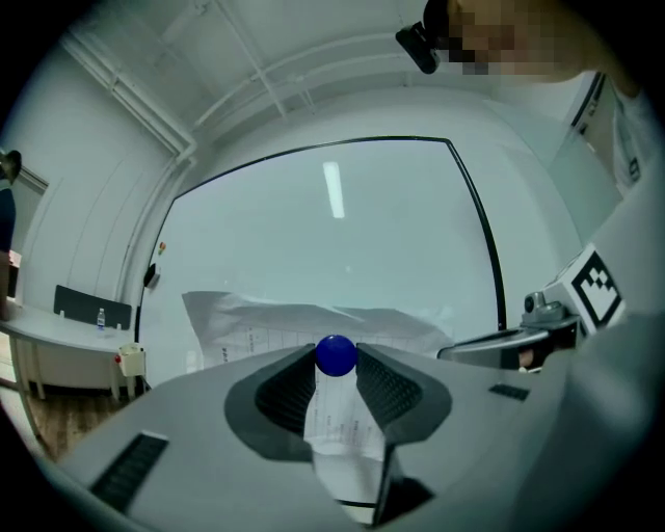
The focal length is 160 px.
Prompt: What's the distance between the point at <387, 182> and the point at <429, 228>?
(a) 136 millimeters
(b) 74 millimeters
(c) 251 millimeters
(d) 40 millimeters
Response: (a)

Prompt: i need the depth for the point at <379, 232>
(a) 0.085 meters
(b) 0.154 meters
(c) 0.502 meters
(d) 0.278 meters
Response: (d)

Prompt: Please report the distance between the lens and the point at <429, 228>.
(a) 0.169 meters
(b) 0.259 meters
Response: (b)

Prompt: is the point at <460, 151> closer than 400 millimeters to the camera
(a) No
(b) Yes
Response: (a)

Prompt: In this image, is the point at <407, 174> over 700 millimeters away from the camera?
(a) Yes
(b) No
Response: (b)

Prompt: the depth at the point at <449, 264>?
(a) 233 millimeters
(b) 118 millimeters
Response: (a)

